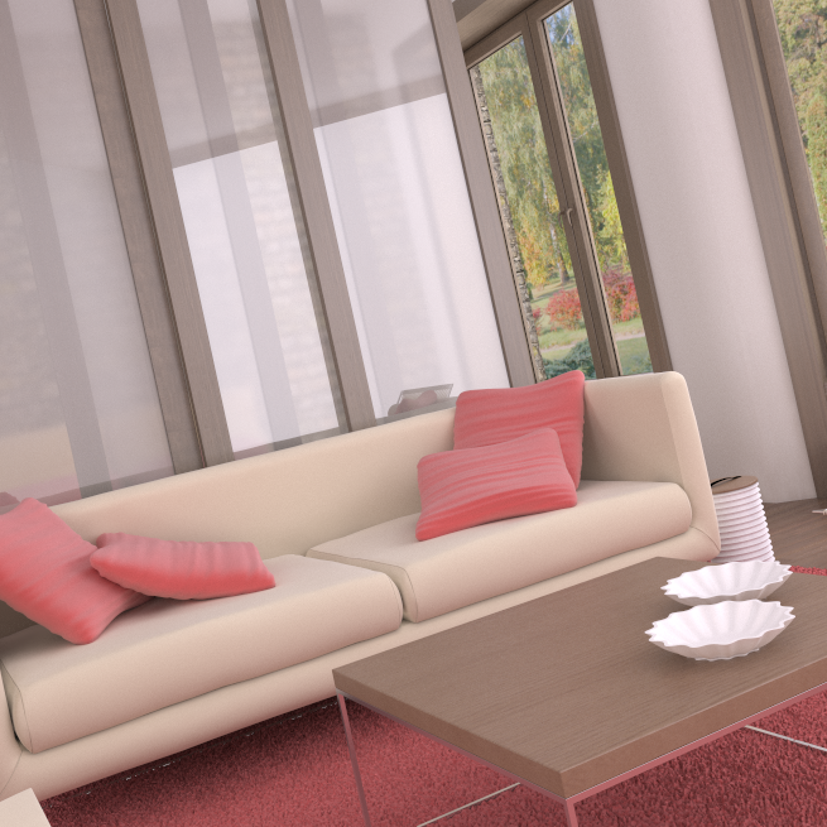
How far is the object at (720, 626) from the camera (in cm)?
188.6
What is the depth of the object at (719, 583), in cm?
215.4
